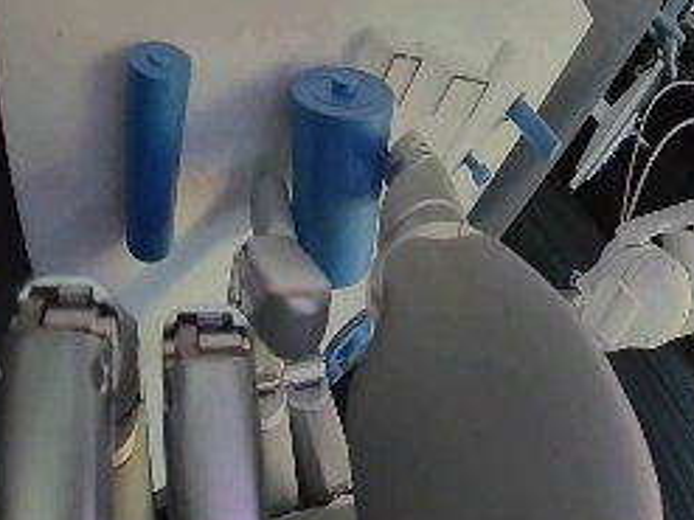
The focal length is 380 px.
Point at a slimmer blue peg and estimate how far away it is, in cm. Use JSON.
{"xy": [155, 141], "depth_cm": 7.8}
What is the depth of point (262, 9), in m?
0.091
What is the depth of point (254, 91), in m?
0.108
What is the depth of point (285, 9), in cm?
9.6
